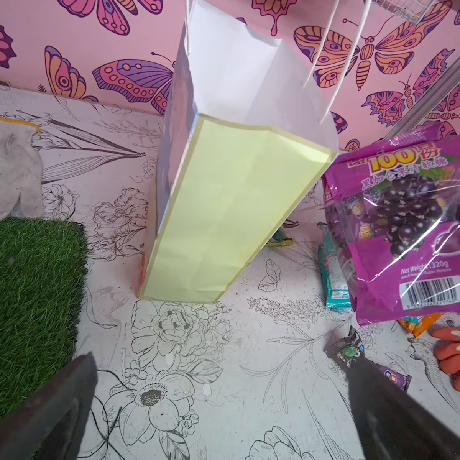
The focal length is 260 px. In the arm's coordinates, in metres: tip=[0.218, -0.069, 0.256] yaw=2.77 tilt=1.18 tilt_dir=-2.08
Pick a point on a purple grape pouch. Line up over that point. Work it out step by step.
Purple grape pouch: at (422, 265)
Going straight down, the gripper lands at: (140, 427)
Gap right in the picture ≈ 0.211 m
Gap up in the picture ≈ 0.101 m
Picture right, in the arm's axes = (cos(yaw), sin(yaw)) = (cos(2.77), sin(2.77)) = (-0.932, 0.363)
Picture up, in the arm's axes = (-sin(yaw), cos(yaw)) = (-0.363, -0.932)
Move = gap right × picture right + gap up × picture up = 0.211 × (-0.932, 0.363) + 0.101 × (-0.363, -0.932) = (-0.233, -0.018) m
New position = tip + move = (0.218, -0.069) + (-0.233, -0.018) = (-0.015, -0.087) m
Distance to move = √((-0.233)² + (-0.018)²) = 0.234 m
Lined up already (within 0.02 m)? 0.234 ≥ 0.02, so no
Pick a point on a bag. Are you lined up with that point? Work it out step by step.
Bag: at (248, 147)
Going straight down, the gripper lands at: (140, 427)
Gap right in the picture ≈ 0.020 m
Gap up in the picture ≈ 0.128 m
Picture right, in the arm's axes = (cos(yaw), sin(yaw)) = (cos(2.77), sin(2.77)) = (-0.932, 0.363)
Picture up, in the arm's axes = (-sin(yaw), cos(yaw)) = (-0.363, -0.932)
Move = gap right × picture right + gap up × picture up = 0.020 × (-0.932, 0.363) + 0.128 × (-0.363, -0.932) = (-0.065, -0.112) m
New position = tip + move = (0.218, -0.069) + (-0.065, -0.112) = (0.153, -0.181) m
Distance to move = √((-0.065)² + (-0.112)²) = 0.129 m
Lined up (within 0.02 m)? 0.129 ≥ 0.02, so no
